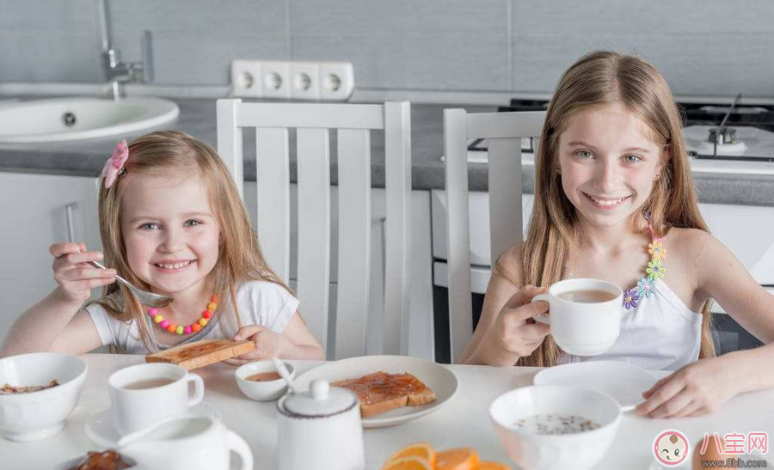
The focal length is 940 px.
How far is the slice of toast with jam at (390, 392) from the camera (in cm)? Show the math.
Edges: (333, 383), (435, 399)
Actual size ≈ 13.1 cm
Size in the image = √((435 − 333)² + (399 − 383)²) = 103 px
Distance = focal length × actual size ÷ size in the image = 940 × 13.1 ÷ 103 = 119.6 cm
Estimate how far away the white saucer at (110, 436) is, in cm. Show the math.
Edges: (86, 435), (208, 403)
Actual size ≈ 15.2 cm
Size in the image = √((208 − 86)² + (435 − 403)²) = 126 px
Distance = focal length × actual size ÷ size in the image = 940 × 15.2 ÷ 126 = 113.4 cm
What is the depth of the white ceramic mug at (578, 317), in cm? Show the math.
Edges: (535, 317), (622, 317)
Actual size ≈ 10.5 cm
Size in the image = 622 − 535 = 87 px
Distance = focal length × actual size ÷ size in the image = 940 × 10.5 ÷ 87 = 113.4 cm
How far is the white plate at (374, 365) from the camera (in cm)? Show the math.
Edges: (295, 386), (458, 386)
Actual size ≈ 22.5 cm
Size in the image = 458 − 295 = 163 px
Distance = focal length × actual size ÷ size in the image = 940 × 22.5 ÷ 163 = 129.8 cm
